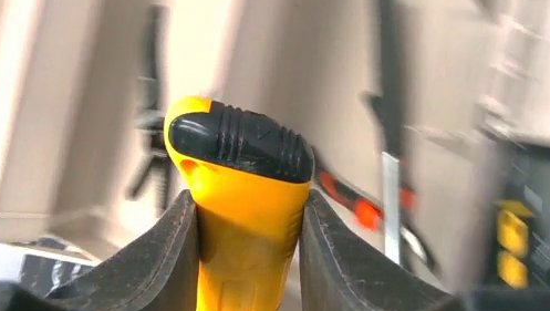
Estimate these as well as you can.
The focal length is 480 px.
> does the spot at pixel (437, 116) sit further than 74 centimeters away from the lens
No
